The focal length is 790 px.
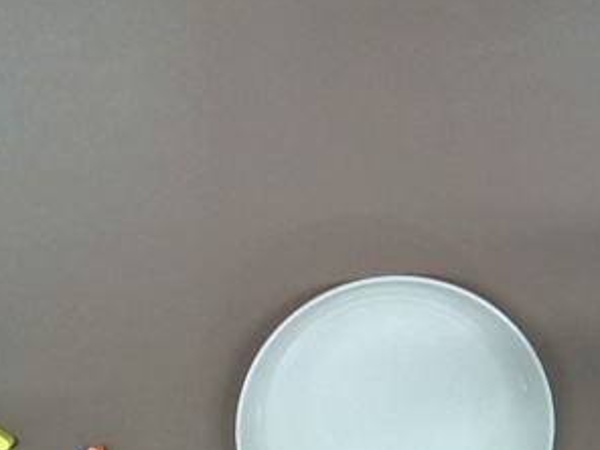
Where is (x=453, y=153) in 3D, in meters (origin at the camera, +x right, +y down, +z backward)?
(0.095, -0.045, -0.483)

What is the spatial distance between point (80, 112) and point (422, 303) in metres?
0.242

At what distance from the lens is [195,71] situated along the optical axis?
484mm

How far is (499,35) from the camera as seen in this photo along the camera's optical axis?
0.473 meters

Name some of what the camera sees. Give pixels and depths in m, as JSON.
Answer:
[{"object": "beige plate", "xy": [394, 426], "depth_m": 0.504}]

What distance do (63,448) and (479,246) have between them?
29.8cm

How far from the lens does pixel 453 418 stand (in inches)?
19.77

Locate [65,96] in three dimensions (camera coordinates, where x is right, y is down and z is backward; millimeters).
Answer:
(-143, -79, -490)

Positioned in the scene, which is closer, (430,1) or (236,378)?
(430,1)

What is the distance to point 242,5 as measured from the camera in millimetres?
478

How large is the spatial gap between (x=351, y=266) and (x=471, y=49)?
0.153 m

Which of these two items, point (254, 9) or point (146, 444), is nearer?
point (254, 9)

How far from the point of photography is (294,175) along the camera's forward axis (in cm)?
49.0

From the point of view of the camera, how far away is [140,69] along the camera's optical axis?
0.486 metres

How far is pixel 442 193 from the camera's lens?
487 millimetres

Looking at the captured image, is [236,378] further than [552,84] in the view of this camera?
Yes

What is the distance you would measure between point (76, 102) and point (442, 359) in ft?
0.917

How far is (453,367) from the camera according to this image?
0.497 m
